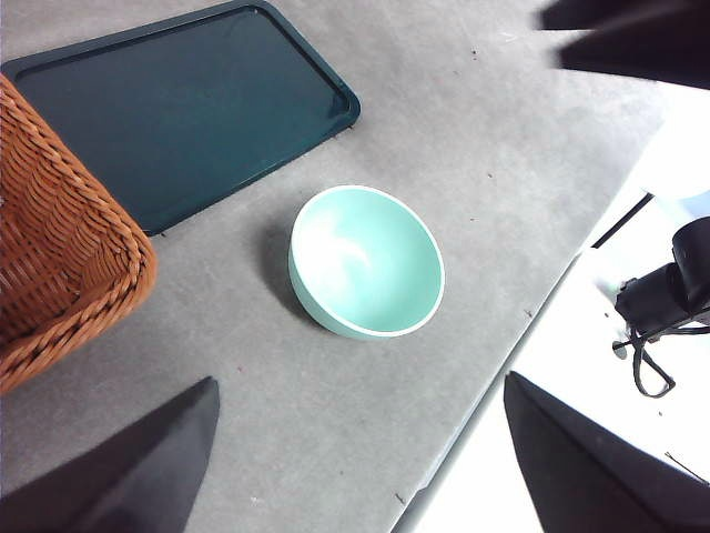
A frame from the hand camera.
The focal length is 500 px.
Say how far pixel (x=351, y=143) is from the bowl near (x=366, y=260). ~0.125 m
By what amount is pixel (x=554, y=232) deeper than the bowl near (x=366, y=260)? Roughly 0.124 m farther from the camera.
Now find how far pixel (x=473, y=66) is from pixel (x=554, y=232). ~0.239 m
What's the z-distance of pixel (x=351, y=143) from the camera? Its depth is about 0.481 m.
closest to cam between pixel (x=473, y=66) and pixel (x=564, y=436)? I'd say pixel (x=564, y=436).
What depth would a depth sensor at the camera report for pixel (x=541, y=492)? Maybe 0.102 m.
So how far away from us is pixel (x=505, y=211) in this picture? Roughly 0.534 m.
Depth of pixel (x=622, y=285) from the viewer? It's 0.557 m away.
